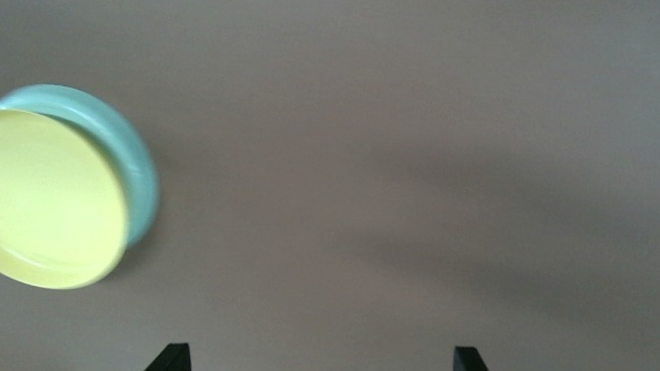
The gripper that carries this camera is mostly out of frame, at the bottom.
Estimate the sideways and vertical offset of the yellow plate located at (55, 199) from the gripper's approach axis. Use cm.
left 27.9 cm / up 2.4 cm
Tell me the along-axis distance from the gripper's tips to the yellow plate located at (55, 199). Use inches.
10.8 in
